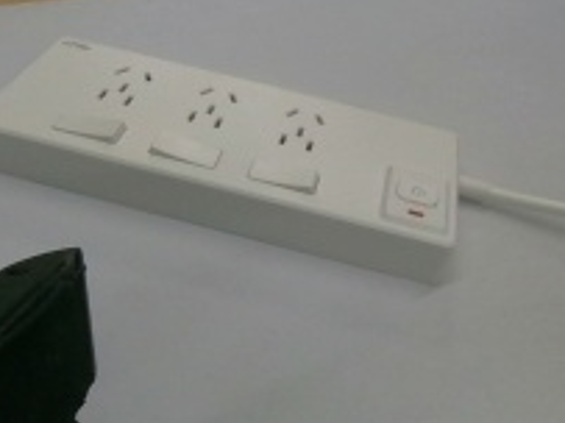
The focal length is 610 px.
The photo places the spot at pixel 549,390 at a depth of 229 mm.
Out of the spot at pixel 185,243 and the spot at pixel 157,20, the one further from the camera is the spot at pixel 157,20.
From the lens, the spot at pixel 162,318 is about 230 mm away.
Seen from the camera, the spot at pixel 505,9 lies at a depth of 500 mm.
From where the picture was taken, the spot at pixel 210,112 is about 292 mm away.
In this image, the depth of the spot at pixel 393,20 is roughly 454 mm.
